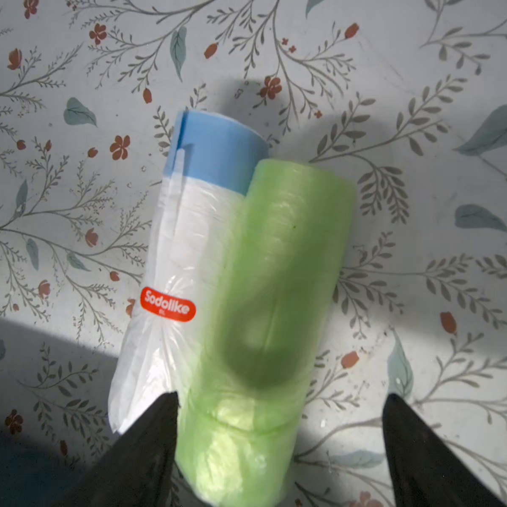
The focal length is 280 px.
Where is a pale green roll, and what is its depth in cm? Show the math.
Pixel: (239, 416)
Opposite edges: (208, 323), (316, 349)
Apparent size = sqrt((316 - 208)^2 + (349 - 323)^2) = 111 px
True size ≈ 4.7 cm
Distance from the camera = focal length * true size / apparent size = 280 * 4.7 / 111 = 11.9 cm
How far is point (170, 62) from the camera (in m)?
0.182
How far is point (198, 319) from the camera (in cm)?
13.0
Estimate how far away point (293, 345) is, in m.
0.113
